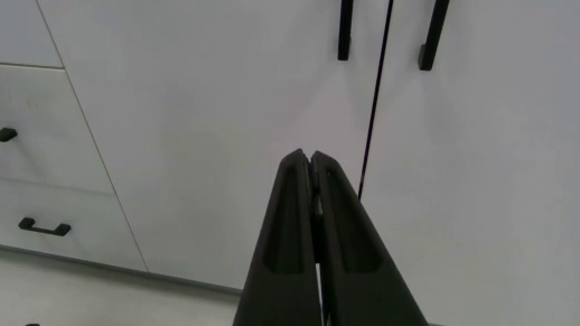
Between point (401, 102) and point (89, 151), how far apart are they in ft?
1.462

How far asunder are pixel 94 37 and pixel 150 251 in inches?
15.62

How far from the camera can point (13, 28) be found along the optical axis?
1.418 feet

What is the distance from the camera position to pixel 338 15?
0.343 metres

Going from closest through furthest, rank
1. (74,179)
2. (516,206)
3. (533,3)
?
(533,3), (516,206), (74,179)

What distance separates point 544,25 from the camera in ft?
1.004

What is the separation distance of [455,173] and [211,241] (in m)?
0.396

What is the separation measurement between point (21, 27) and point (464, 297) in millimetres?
706

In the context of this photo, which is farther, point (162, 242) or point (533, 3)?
point (162, 242)

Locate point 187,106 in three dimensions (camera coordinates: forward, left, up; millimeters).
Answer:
(453, 127, 69)

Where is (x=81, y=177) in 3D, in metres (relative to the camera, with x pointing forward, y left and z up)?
(0.574, 0.335, -0.024)

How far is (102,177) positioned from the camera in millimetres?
563

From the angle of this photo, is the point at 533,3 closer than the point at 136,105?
Yes

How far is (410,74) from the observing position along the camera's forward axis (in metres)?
0.355

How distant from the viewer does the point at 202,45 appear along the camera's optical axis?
1.313 ft

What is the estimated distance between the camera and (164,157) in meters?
0.511

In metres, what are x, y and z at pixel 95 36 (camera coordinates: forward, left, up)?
(0.415, 0.223, 0.145)

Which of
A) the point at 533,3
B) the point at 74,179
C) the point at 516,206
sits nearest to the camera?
the point at 533,3

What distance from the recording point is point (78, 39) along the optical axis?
423mm

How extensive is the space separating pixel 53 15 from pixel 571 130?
0.566 meters

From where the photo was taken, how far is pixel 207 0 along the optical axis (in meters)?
0.371

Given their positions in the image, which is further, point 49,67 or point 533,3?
point 49,67

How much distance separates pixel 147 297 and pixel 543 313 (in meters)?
0.732
